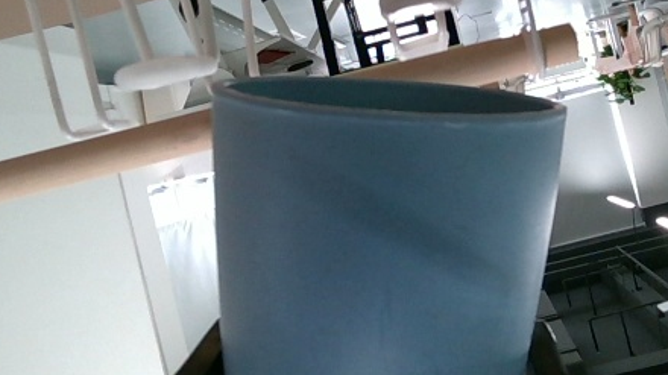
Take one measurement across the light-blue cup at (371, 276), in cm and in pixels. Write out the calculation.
Real size ≈ 6.5 cm
Endpoints: (220, 276), (541, 276)
Size in the image = 541 − 220 = 321 px
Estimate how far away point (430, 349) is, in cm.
11.0
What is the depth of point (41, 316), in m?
2.113
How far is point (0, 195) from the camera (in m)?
0.196
